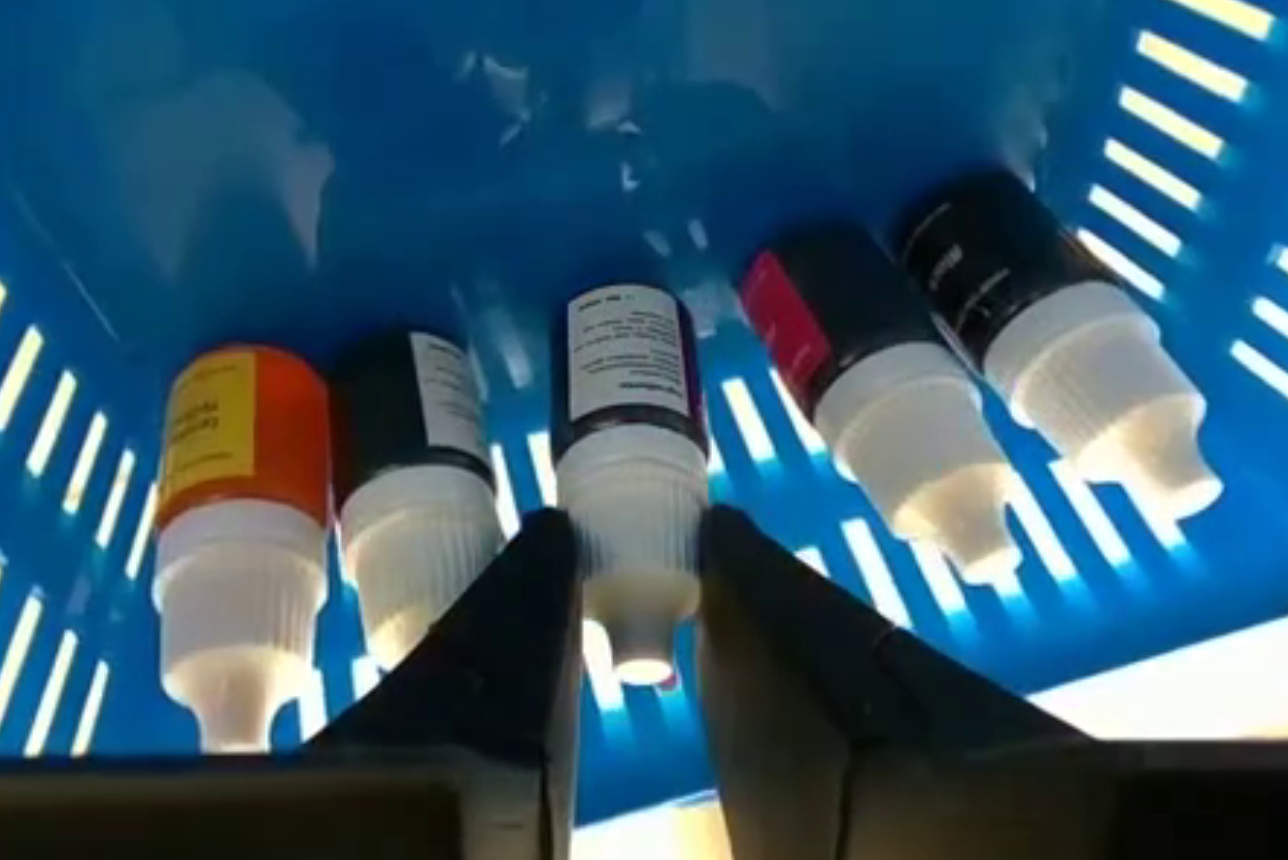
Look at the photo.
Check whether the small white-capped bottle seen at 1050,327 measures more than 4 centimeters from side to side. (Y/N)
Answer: N
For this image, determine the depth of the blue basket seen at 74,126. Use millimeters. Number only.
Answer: 92
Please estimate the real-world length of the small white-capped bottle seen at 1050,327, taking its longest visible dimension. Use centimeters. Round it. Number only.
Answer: 5
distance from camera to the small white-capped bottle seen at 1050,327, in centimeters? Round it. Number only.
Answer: 10
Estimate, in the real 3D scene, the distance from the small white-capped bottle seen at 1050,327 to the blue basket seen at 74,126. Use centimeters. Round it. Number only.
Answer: 10
